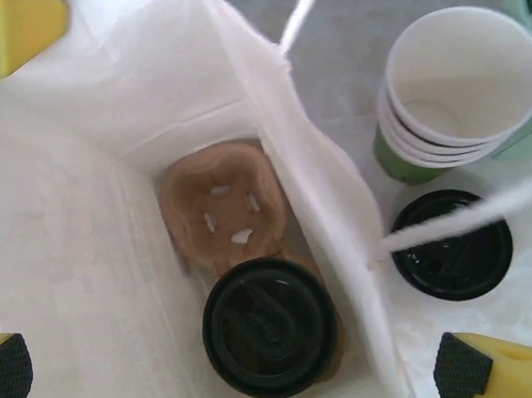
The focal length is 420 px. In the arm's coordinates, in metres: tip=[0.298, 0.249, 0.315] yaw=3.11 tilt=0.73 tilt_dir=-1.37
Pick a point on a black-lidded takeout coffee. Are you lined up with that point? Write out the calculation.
Black-lidded takeout coffee: at (269, 327)
Where the gripper would land, going straight down: (288, 322)
Offset right in the picture ≈ -0.012 m
Offset up in the picture ≈ -0.003 m
Picture right, in the arm's axes = (cos(yaw), sin(yaw)) = (cos(3.11), sin(3.11)) = (-1.000, 0.032)
Picture up, in the arm's axes = (-sin(yaw), cos(yaw)) = (-0.032, -1.000)
Move = offset right × picture right + offset up × picture up = -0.012 × (-1.000, 0.032) + (-0.003) × (-0.032, -1.000) = (0.012, 0.003) m
New position = tip + move = (0.298, 0.249) + (0.012, 0.003) = (0.310, 0.252) m
Distance to move = √(0.012² + 0.003²) = 0.012 m
Lined up (within 0.02 m)? 0.012 < 0.02, so yes
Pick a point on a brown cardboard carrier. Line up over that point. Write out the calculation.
Brown cardboard carrier: at (221, 202)
Where the gripper would land, going straight down: (288, 322)
Offset right in the picture ≈ -0.067 m
Offset up in the picture ≈ 0.107 m
Picture right, in the arm's axes = (cos(yaw), sin(yaw)) = (cos(3.11), sin(3.11)) = (-1.000, 0.032)
Picture up, in the arm's axes = (-sin(yaw), cos(yaw)) = (-0.032, -1.000)
Move = offset right × picture right + offset up × picture up = -0.067 × (-1.000, 0.032) + 0.107 × (-0.032, -1.000) = (0.064, -0.109) m
New position = tip + move = (0.298, 0.249) + (0.064, -0.109) = (0.362, 0.140) m
Distance to move = √(0.064² + (-0.109)²) = 0.126 m
Lined up before moving (within 0.02 m)? 0.126 ≥ 0.02, so no
